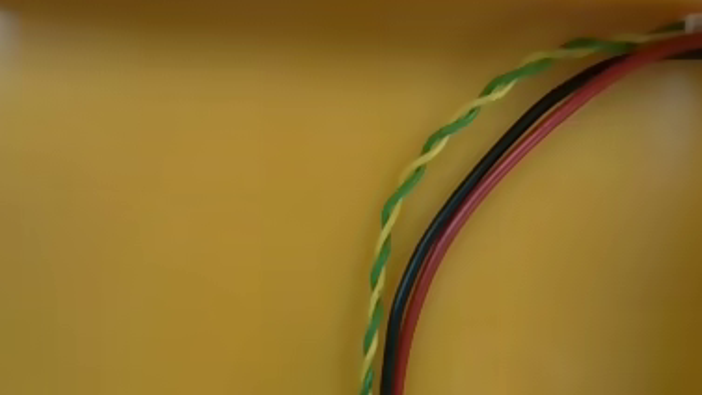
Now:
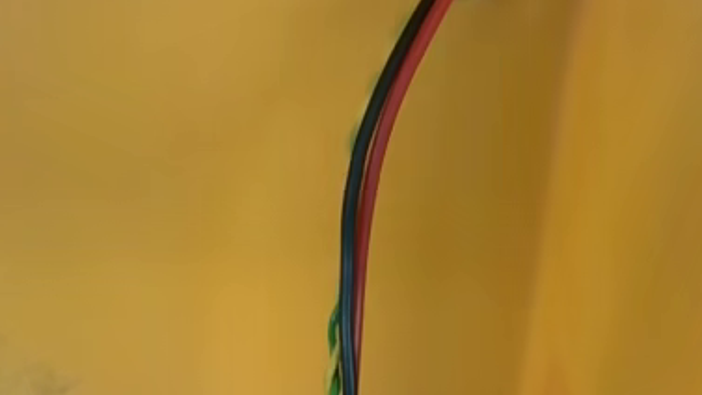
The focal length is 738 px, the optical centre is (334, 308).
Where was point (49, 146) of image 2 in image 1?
[155, 366]
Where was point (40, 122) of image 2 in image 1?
[146, 336]
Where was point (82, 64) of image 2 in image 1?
[211, 267]
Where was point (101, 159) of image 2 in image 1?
[222, 385]
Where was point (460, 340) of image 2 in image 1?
out of view
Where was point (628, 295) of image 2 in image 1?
out of view
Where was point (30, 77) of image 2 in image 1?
[140, 281]
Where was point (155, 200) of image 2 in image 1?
out of view
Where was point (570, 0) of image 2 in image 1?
out of view
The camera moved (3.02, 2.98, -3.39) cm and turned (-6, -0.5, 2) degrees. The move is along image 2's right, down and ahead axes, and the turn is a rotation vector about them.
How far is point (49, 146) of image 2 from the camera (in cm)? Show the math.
Match in image 1: (155, 366)
Lens distortion: small
Without the rotation = (155, 366) rotated by (6, 0.5, -2) degrees = (163, 295)
Shift in y = 295 - 146 = 149 px
Pixels from centre = 295 - 308 = -13 px
Depth = (focal length · move down - pixels from centre · move ahead) / shift = (738 · 2.98 - (-13) · (-3.39)) / 149 = (2199.24 - 44.07) / 149 = 2155.17 / 149 = 14.5 cm
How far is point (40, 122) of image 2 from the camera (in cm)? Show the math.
Match in image 1: (146, 336)
Lens distortion: small
Without the rotation = (146, 336) rotated by (6, 0.5, -2) degrees = (152, 265)
Shift in y = 265 - 122 = 143 px
Pixels from centre = 265 - 308 = -43 px
Depth = (focal length · move down - pixels from centre · move ahead) / shift = (738 · 2.98 - (-43) · (-3.39)) / 143 = (2199.24 - 145.77) / 143 = 2053.47 / 143 = 14.4 cm
